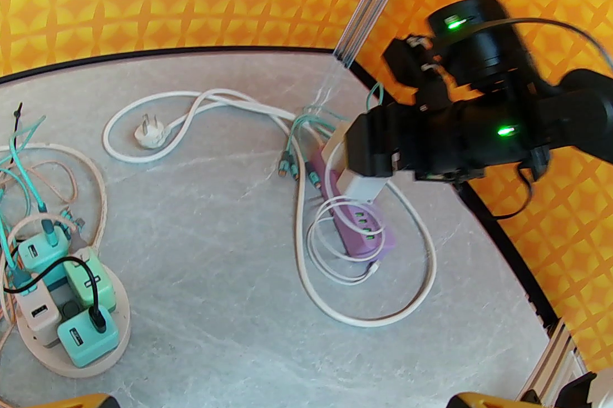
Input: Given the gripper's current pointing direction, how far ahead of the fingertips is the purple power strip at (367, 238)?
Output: 298 millimeters.
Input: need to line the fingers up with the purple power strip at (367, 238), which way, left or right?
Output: Pretty sure it's right.
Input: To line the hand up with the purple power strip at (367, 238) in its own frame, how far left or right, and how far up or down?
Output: It's 125 millimeters right and 114 millimeters down.
